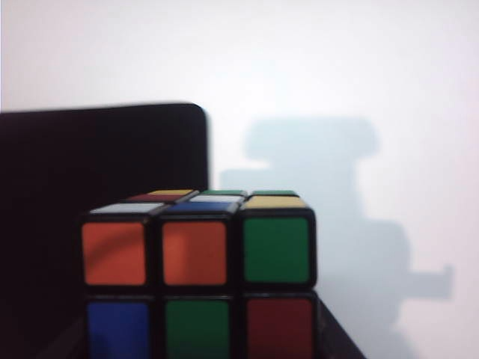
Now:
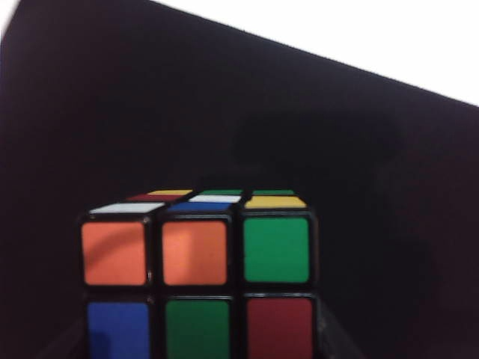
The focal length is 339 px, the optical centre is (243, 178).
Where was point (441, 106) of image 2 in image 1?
[90, 117]
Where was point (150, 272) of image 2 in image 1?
moved
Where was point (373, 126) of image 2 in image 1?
[54, 146]
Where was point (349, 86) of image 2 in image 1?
[33, 126]
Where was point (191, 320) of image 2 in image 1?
moved
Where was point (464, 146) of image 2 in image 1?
[110, 137]
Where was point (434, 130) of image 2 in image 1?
[90, 134]
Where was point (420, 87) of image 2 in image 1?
[75, 110]
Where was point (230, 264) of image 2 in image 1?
moved
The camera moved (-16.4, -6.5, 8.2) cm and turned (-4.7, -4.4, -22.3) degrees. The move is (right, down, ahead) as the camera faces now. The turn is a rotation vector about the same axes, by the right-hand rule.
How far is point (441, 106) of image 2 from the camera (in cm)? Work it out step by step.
In image 1: (90, 117)
Lens distortion: small
Corrected for the turn = (90, 117) rotated by (4.7, 4.4, 22.3) degrees = (156, 42)
Parallax in x = 156 − 441 = -285 px
Pixels from centre = 156 − 243 = -87 px
Depth = (focal length × move right − pixels from centre × move ahead) ÷ parallax = (339 × (-16.4) − (-87) × 8.2) ÷ (-285) = (-5559.6 − (-713.4)) ÷ (-285) = -4846.2 ÷ (-285) = 17.0 cm
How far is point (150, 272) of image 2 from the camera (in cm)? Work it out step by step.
In image 1: it moved, so can't triangulate
Depth ≈ 8.3 cm
